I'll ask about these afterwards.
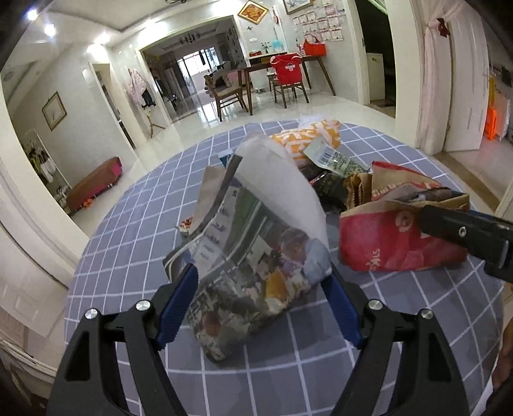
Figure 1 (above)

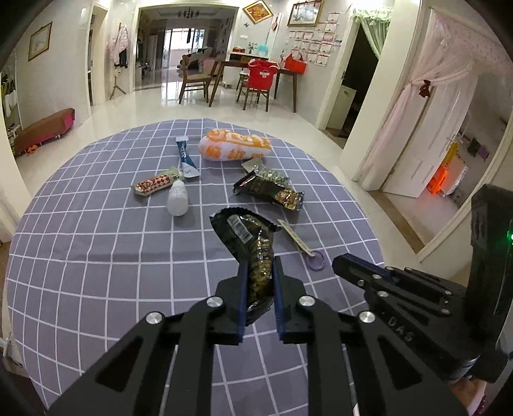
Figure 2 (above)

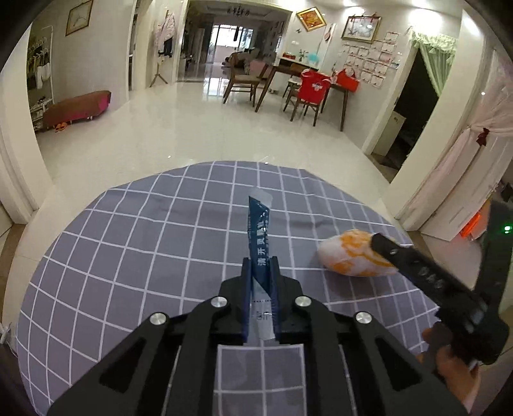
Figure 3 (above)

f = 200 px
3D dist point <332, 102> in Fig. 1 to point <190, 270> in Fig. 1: 116.0 in.
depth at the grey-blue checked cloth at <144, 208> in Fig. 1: 10.7 in.
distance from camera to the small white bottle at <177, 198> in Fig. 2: 7.8 in.
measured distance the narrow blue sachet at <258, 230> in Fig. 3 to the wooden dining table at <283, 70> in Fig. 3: 108.5 in.
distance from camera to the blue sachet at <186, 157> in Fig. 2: 10.7 in.
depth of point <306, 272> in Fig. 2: 7.5 in.
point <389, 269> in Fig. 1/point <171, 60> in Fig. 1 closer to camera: Point <389, 269> in Fig. 1.
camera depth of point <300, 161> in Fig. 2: 13.3 in.
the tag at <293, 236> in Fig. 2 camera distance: 8.4 in.
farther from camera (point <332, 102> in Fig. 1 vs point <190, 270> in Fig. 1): Point <332, 102> in Fig. 1.
